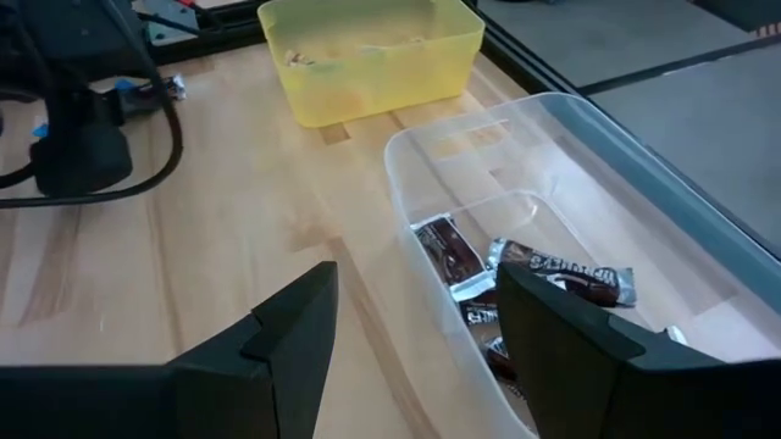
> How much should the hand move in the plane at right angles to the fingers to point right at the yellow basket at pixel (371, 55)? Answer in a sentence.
Lining up the fingers on the yellow basket means moving them 25 mm left and 65 mm up.
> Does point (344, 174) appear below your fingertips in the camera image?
No.
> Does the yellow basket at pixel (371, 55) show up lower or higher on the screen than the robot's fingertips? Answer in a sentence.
In the image, the yellow basket at pixel (371, 55) appears higher than the robot's fingertips.
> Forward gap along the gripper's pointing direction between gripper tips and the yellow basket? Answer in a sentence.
The along-axis distance from the fingertips to the yellow basket works out to 253 mm.
